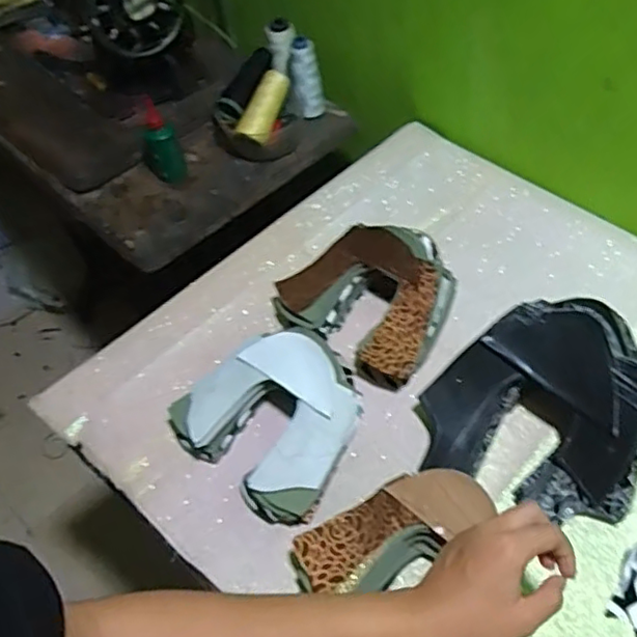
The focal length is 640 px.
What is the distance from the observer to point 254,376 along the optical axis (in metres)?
0.610

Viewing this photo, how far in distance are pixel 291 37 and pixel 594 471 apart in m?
0.691

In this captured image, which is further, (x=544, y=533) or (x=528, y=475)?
(x=528, y=475)

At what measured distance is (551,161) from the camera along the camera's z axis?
2.529ft

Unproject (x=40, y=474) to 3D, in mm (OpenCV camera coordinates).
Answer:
(-608, 346, 1491)

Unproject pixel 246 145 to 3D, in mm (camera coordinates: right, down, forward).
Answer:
(-98, -241, 905)

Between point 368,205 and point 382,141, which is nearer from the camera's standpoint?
point 368,205

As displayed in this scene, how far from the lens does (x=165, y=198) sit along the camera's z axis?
88.1cm

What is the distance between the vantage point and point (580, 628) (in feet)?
1.625

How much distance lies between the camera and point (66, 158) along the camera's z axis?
0.902 meters

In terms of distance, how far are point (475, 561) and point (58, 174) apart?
2.484 ft

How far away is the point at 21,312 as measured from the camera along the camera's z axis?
1.718 m

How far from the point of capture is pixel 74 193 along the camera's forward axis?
88.5 cm

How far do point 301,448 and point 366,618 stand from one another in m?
0.204

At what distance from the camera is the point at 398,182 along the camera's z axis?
2.729 feet

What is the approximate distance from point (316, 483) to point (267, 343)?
14.3 cm

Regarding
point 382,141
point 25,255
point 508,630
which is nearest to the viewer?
point 508,630

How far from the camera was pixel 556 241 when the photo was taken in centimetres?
74.0

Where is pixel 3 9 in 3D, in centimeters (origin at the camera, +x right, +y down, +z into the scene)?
(-51.9, -51.5, 112.6)

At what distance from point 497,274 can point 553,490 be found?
0.278m

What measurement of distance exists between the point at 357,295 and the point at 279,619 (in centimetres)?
39.8

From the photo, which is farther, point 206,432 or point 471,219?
point 471,219

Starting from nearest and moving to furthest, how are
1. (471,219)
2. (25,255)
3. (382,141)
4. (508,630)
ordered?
(508,630) < (471,219) < (382,141) < (25,255)
